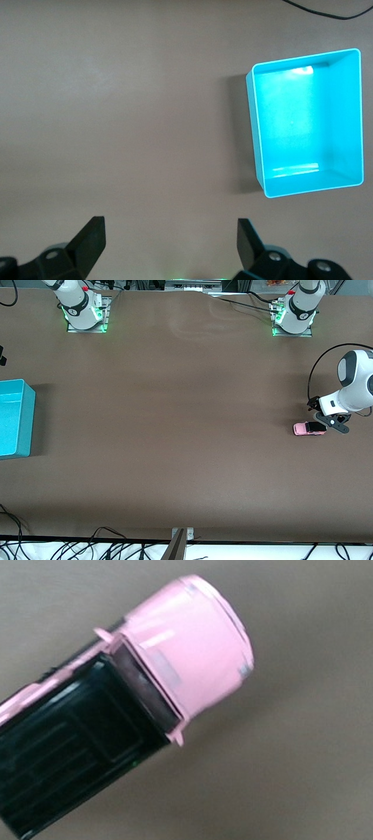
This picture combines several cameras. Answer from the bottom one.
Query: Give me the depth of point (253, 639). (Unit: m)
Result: approx. 0.212 meters
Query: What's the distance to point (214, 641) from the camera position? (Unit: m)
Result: approx. 0.172 meters
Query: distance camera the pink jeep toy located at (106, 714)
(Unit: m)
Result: approx. 0.154 meters
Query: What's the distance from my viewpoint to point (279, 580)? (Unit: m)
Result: approx. 0.208 meters
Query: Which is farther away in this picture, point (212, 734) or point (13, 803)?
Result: point (212, 734)
